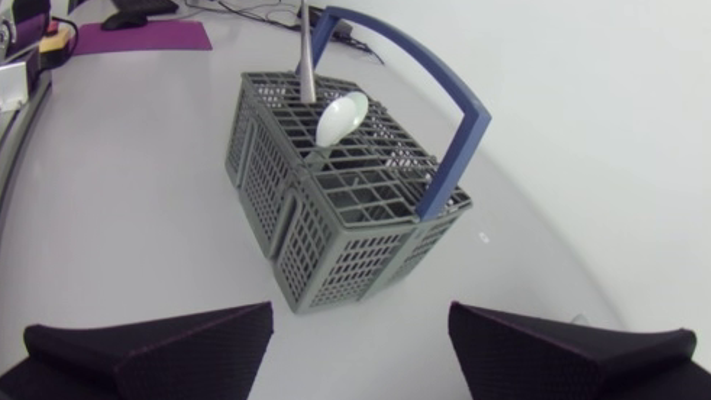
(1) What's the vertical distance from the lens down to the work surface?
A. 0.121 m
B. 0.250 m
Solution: B
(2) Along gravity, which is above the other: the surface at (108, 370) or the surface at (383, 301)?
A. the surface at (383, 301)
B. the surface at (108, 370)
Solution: B
